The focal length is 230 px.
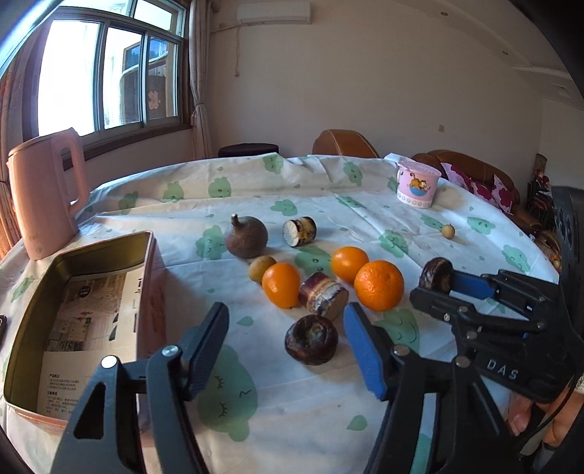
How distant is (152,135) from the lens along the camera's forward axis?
4.509 ft

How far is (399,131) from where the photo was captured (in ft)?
6.959

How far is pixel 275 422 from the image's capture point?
108mm

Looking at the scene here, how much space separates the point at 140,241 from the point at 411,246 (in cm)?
34.3

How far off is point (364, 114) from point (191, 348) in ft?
8.867

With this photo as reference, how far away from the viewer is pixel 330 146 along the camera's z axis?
145.0 centimetres

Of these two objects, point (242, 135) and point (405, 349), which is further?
point (242, 135)

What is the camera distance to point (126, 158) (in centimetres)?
114.2

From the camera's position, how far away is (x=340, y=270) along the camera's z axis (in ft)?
0.693

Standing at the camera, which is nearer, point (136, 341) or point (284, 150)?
point (136, 341)

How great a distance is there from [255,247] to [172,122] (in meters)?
2.212

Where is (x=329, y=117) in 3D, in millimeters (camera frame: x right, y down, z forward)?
(487, -1469, 2138)

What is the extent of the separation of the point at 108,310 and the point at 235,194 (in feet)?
1.000

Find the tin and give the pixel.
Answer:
(22,349)

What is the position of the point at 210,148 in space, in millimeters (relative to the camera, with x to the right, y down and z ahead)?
(-809, -1088, 2135)

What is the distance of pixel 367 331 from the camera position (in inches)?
3.24

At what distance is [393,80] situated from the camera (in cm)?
177.8

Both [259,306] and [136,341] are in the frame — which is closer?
[136,341]
